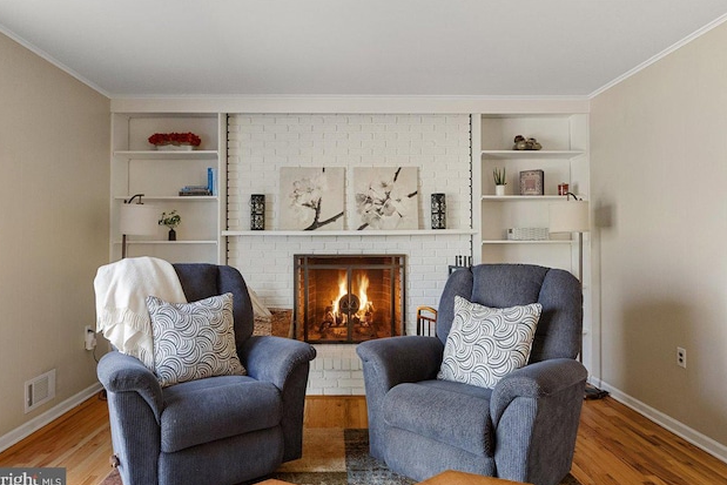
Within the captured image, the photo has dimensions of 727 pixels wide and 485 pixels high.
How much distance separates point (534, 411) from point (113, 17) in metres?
2.87

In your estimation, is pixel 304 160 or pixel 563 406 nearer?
pixel 563 406

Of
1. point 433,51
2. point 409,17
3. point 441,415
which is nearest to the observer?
point 441,415

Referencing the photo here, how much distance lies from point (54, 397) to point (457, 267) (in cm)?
308

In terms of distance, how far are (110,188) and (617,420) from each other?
418 centimetres

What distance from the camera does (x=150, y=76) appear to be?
3769 mm

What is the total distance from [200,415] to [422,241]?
2660mm

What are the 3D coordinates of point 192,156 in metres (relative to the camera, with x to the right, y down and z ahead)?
(-1.47, -0.74, 4.41)

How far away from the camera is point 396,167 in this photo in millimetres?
4460

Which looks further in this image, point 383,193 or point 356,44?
point 383,193

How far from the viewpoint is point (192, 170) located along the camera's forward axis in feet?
14.9

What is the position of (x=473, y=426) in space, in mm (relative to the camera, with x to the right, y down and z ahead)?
(452, 755, 2106)

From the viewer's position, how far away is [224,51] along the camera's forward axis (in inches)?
129

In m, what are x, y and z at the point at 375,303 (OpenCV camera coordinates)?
(0.10, 0.53, 4.45)

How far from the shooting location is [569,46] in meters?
3.21

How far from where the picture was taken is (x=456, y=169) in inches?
177

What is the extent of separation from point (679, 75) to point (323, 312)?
3.08 metres

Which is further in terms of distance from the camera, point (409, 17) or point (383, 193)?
point (383, 193)

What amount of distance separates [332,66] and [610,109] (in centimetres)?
218

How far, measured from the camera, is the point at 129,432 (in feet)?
6.96

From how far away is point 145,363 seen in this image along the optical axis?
99.8 inches

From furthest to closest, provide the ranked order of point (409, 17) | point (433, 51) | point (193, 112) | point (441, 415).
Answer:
1. point (193, 112)
2. point (433, 51)
3. point (409, 17)
4. point (441, 415)

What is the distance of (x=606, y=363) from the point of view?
406 centimetres
